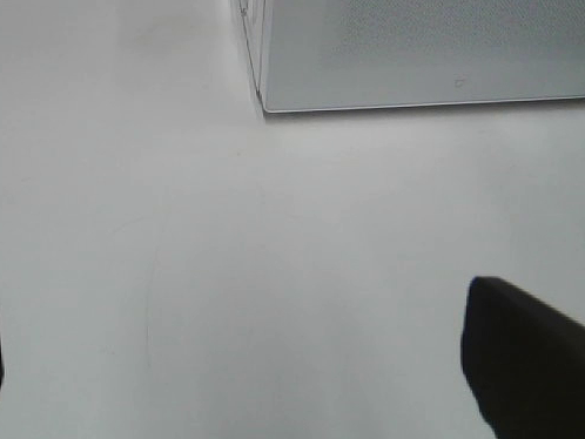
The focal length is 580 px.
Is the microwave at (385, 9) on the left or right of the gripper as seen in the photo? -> Right.
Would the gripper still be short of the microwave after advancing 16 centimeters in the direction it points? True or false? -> True.
